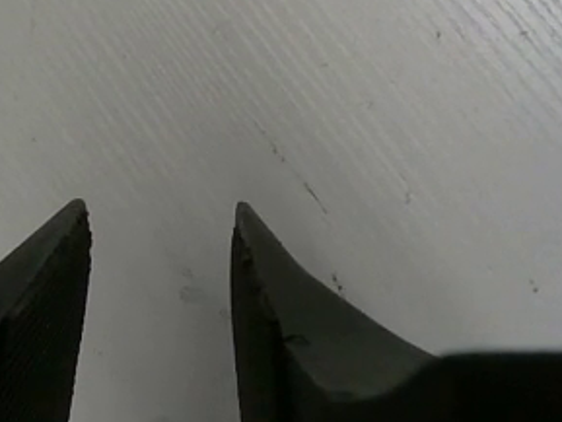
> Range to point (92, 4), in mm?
Approximately 250 millimeters
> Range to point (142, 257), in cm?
Approximately 26.6 centimeters
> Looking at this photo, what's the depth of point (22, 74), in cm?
Approximately 25.9 centimeters
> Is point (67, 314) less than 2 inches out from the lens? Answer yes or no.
No
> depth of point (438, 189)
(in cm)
Approximately 24.6 centimeters
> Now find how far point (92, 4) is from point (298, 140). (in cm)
Approximately 8.4 centimeters
